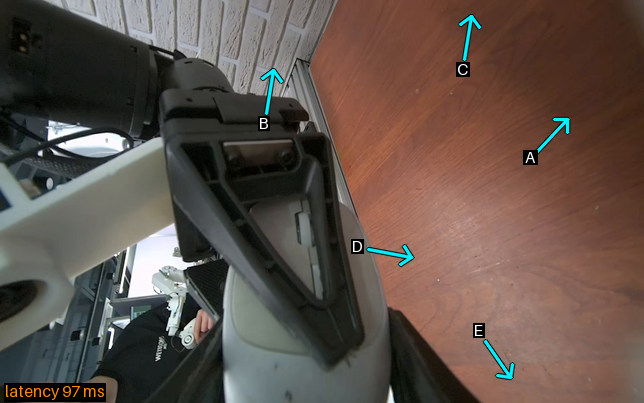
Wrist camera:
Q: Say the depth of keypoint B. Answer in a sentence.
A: From where the picture was taken, keypoint B is about 61.8 cm away.
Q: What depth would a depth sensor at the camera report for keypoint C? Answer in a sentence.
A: In this image, the depth of keypoint C is roughly 22.3 cm.
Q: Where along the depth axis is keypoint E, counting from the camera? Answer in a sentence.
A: The range from the camera to keypoint E is 19.0 cm.
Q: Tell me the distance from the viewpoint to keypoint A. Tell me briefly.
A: From the lens, keypoint A is about 16.3 cm away.
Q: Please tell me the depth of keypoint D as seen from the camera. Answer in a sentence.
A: From the look of it, keypoint D is 27.6 cm from the camera.
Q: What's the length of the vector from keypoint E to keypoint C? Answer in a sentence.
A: Taking depth into account, keypoint E and keypoint C are 31.0 cm apart.
